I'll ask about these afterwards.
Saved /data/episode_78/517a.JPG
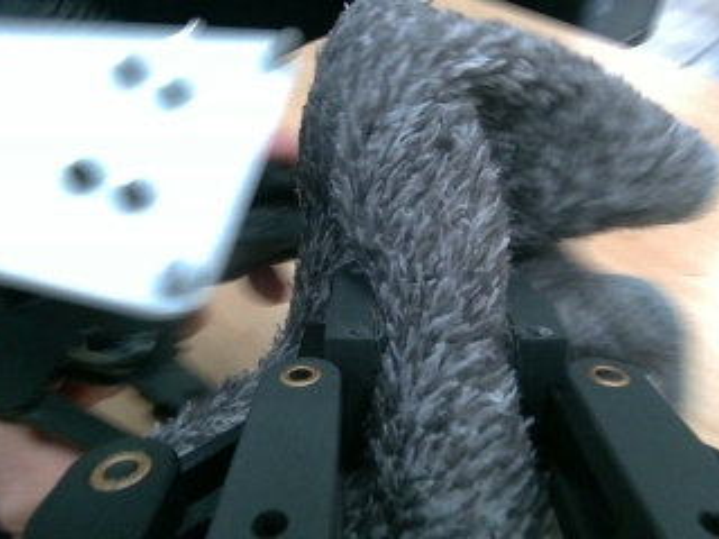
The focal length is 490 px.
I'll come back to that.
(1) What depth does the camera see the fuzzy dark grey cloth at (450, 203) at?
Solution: The depth is 7.7 centimetres.
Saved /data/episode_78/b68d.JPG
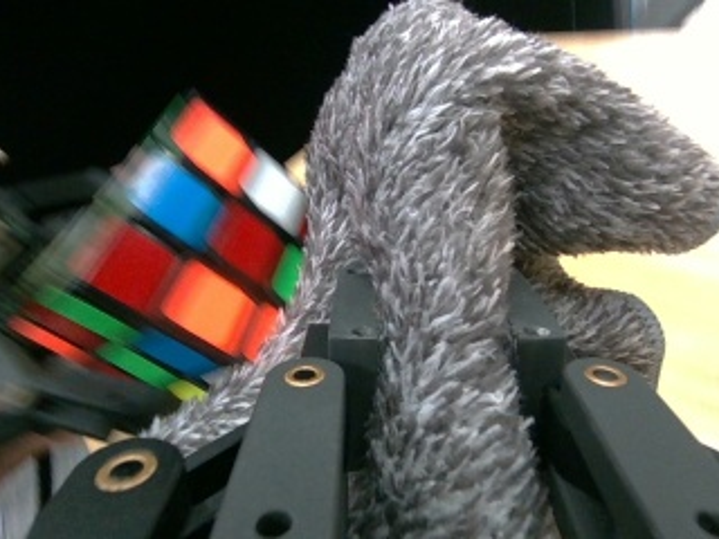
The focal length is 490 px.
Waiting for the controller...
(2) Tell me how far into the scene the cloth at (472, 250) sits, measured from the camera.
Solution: It's roughly 7.5 centimetres from the lens.
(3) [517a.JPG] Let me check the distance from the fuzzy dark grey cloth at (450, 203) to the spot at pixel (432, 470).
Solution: 4.0 centimetres or so.
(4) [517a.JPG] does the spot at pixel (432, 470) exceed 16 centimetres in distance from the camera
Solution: No.
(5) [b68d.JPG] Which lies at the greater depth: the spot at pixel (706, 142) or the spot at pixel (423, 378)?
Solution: Probably the spot at pixel (706, 142).
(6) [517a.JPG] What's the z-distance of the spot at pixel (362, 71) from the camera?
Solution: 8.5 centimetres, roughly.
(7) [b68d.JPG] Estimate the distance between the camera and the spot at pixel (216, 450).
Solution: I'd estimate 7.0 centimetres.
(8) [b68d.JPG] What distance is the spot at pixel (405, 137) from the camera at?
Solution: Roughly 8.0 centimetres from the viewpoint.
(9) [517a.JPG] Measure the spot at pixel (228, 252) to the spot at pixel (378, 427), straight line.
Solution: approx 8.7 centimetres
